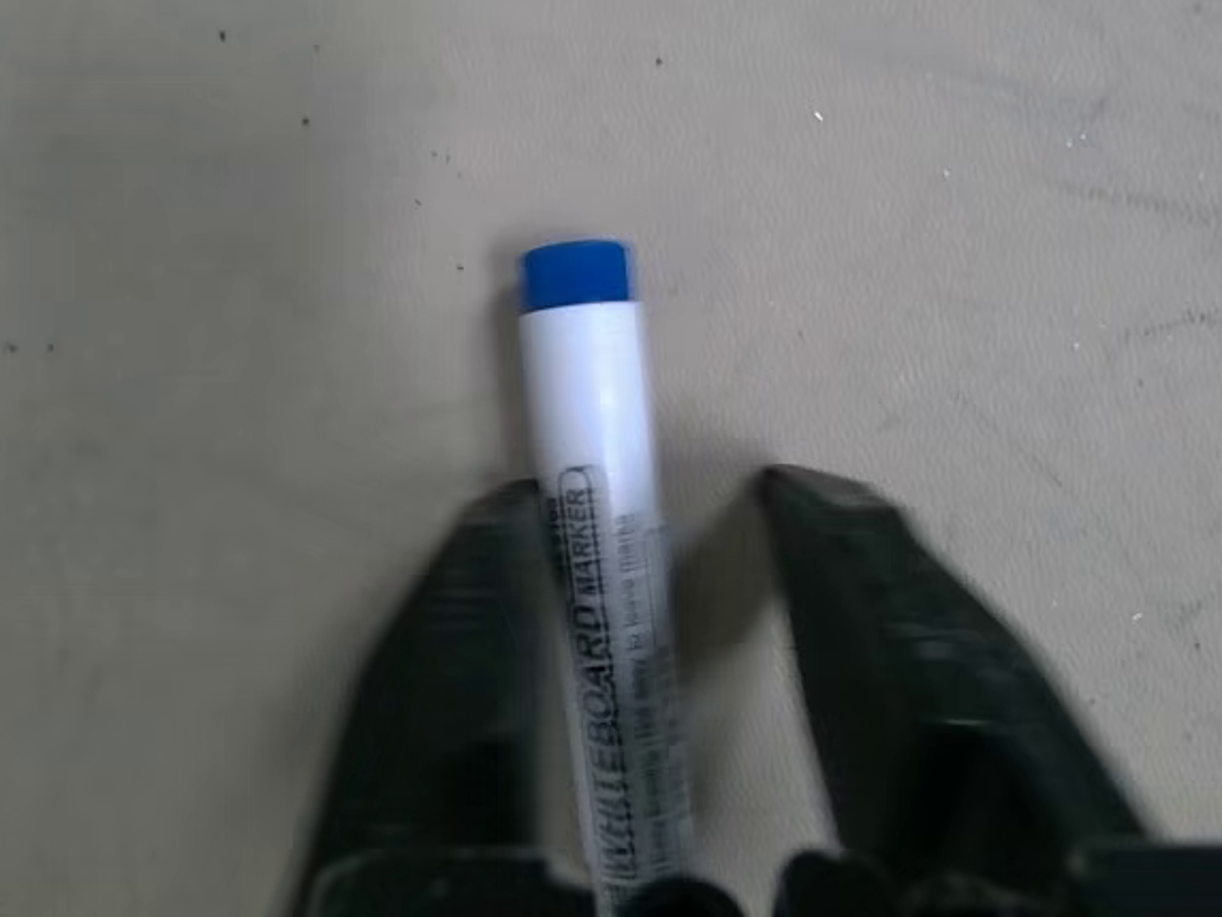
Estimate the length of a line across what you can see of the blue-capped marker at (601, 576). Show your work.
Actual size ≈ 1.2 cm
Endpoints: (563, 581), (665, 570)
Size in the image = √((665 - 563)² + (581 - 570)²) = 103 px
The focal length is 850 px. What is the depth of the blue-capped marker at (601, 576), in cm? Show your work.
Distance from the camera = focal length × actual size / size in the image = 850 × 1.2 / 103 = 9.9 cm
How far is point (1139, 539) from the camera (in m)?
0.107
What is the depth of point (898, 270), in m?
0.104
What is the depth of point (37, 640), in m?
0.107
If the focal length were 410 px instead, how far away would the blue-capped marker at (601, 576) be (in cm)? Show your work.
Distance from the camera = focal length × actual size / size in the image = 410 × 1.2 / 103 = 4.8 cm
